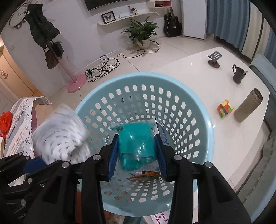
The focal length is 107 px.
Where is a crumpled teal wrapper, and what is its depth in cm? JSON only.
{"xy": [136, 143], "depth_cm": 9.6}
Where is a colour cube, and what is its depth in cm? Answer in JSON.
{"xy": [225, 108], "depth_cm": 33.2}
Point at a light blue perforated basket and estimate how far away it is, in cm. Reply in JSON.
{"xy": [138, 76], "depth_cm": 21.7}
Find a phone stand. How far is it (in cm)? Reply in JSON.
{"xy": [214, 59], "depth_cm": 48.9}
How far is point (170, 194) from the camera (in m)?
0.11
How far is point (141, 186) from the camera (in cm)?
20.5
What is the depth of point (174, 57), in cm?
125.4
